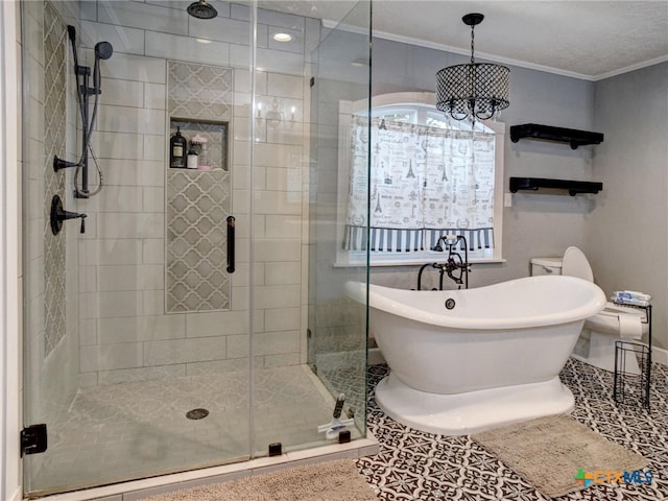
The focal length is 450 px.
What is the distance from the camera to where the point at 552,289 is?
11.1 feet

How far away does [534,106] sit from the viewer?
3941 mm

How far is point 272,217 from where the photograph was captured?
2764mm

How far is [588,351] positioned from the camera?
3533mm

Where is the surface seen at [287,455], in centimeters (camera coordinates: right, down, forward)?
(-21, 95, 207)

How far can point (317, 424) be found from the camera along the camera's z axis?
2240 mm

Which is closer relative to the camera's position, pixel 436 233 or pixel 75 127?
pixel 75 127

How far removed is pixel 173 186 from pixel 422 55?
2.14 metres

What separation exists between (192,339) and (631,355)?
3222mm

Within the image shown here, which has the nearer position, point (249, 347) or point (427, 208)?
point (249, 347)

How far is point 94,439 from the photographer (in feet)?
6.82

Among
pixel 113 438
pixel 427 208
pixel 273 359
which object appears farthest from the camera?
pixel 427 208

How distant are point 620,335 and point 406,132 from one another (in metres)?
2.10

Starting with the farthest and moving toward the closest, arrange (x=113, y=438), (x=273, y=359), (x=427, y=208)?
(x=427, y=208), (x=273, y=359), (x=113, y=438)

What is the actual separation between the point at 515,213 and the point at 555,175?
22.7 inches

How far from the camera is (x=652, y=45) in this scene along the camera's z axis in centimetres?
339

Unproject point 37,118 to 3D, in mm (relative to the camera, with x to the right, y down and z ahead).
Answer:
(-1227, -546, 1855)

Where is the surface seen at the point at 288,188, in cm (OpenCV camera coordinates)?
(-29, -40, 288)

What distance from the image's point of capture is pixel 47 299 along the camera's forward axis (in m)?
2.09

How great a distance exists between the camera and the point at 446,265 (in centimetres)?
329

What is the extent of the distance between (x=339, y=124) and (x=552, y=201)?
7.74 feet

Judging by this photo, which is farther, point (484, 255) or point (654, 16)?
point (484, 255)

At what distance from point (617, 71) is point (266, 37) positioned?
10.3ft
